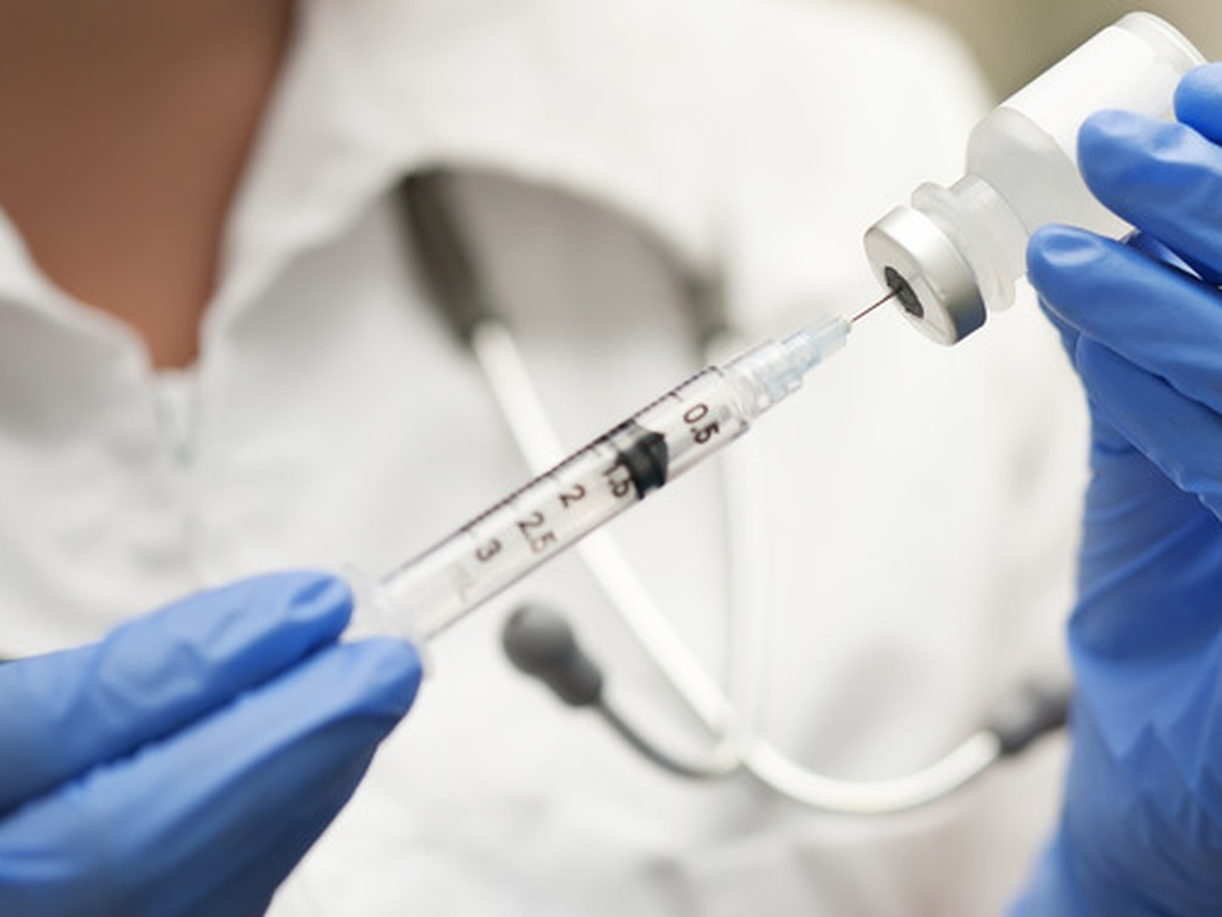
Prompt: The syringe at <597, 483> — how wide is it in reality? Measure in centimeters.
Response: 1.1

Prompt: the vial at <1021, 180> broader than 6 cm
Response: No.

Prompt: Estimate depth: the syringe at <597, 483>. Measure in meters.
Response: 0.288

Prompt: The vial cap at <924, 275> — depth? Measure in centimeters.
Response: 25.5

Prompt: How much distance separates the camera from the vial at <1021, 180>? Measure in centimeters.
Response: 26.8

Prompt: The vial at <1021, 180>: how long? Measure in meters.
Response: 0.052

